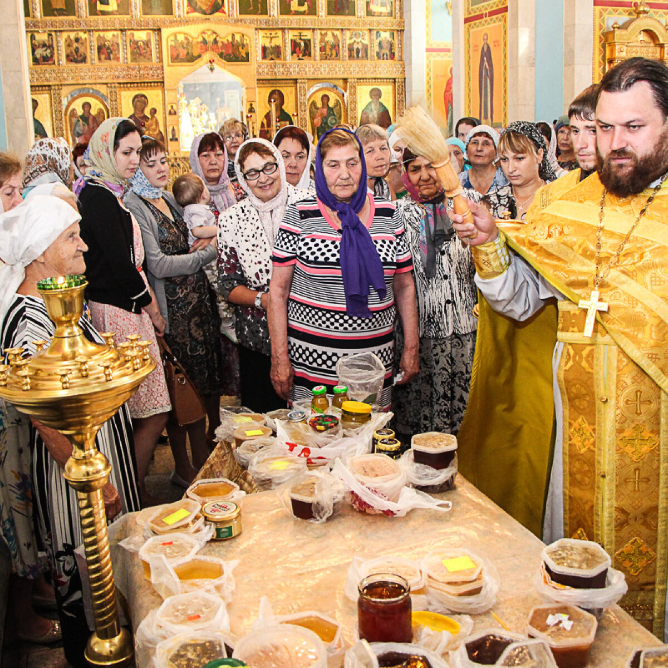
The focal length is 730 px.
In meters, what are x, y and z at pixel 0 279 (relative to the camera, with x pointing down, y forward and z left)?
(-0.19, 2.49, 1.14)

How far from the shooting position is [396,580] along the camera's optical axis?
1407 mm

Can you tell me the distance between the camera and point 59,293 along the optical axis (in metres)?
1.52

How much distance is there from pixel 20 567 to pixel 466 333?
2.27 meters

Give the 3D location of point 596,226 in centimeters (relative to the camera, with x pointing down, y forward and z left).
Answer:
(-33, 226, -81)

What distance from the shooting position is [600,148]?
2.15m

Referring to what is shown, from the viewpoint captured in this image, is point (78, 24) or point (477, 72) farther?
point (78, 24)

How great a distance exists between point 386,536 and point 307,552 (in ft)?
0.68

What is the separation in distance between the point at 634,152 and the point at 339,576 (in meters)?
1.42

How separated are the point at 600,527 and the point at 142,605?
1.41 meters

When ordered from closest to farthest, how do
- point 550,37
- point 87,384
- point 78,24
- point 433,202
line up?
point 87,384 < point 433,202 < point 550,37 < point 78,24

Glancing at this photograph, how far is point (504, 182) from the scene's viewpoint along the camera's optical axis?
5.68 m

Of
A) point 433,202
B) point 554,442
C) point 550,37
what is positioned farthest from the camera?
point 550,37

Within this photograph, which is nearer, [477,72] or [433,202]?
[433,202]

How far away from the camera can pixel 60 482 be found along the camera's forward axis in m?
2.45

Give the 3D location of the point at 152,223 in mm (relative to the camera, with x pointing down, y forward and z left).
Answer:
(-602, 3980, 990)

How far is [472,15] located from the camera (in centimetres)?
1088

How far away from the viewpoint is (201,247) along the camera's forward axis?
4320mm

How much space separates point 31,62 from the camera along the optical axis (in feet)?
46.9

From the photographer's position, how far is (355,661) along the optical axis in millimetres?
1261

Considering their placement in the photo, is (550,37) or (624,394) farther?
(550,37)

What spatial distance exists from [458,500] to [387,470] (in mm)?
215

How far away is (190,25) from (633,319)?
14638mm
